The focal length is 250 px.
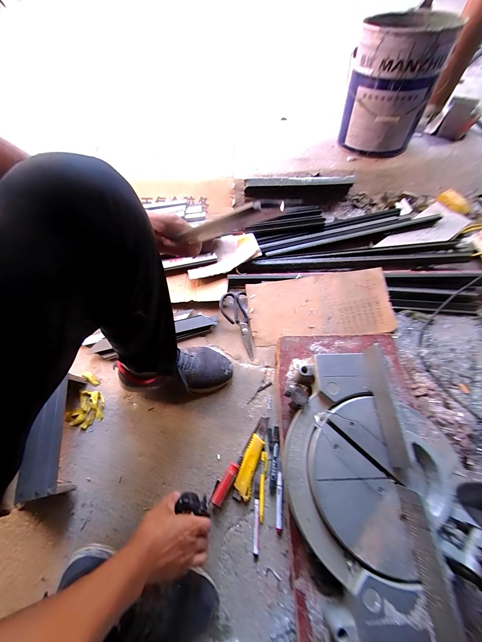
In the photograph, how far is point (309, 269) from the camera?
760mm

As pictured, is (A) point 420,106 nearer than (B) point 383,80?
No

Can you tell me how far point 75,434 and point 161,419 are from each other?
0.683 ft

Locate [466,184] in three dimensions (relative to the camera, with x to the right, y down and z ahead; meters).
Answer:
(0.820, -0.500, 0.900)

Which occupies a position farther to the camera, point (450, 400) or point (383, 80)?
point (383, 80)

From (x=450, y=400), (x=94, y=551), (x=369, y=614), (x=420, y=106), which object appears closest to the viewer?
(x=369, y=614)

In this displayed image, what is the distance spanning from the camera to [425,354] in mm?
651

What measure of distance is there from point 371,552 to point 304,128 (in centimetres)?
149.7

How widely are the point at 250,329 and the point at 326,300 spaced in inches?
9.21

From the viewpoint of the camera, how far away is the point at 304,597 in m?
0.440

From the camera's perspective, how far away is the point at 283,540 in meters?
0.501

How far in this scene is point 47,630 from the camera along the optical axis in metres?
0.215

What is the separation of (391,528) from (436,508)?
0.269ft

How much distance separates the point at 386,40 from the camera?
0.689m

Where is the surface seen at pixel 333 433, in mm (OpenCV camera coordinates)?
(184, 224, 489)

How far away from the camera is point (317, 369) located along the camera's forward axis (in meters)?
0.548

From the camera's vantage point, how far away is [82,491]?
548mm

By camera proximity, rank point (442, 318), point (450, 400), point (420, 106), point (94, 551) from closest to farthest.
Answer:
point (94, 551) < point (450, 400) < point (442, 318) < point (420, 106)

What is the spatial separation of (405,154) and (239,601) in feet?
4.521

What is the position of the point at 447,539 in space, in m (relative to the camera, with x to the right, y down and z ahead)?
(0.332, 0.351, 0.397)

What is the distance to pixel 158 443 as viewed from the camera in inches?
23.09

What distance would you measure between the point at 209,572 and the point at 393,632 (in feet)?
1.023

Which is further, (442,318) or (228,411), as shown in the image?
(442,318)
